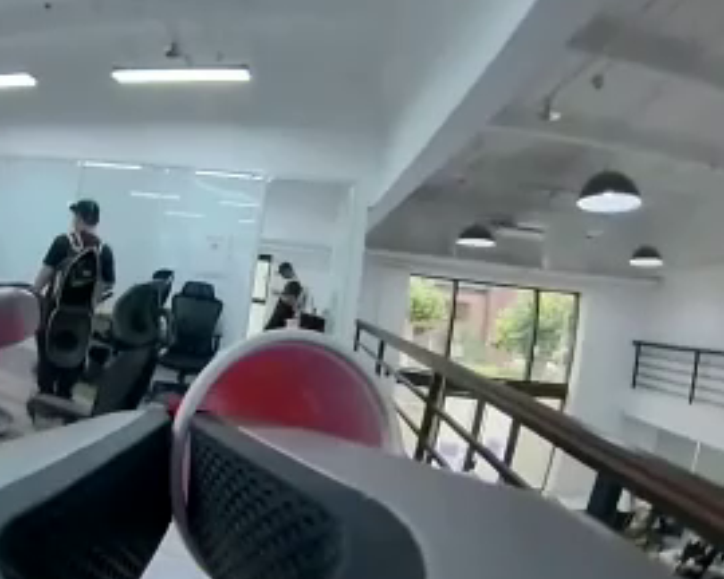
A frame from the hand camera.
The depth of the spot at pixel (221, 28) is 127.2 inches.
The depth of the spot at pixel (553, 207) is 259.8 inches.
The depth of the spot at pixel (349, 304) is 164.2 inches.
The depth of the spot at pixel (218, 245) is 159.4 inches.
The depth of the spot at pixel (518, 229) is 240.1 inches.
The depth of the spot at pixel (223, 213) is 159.7 inches.
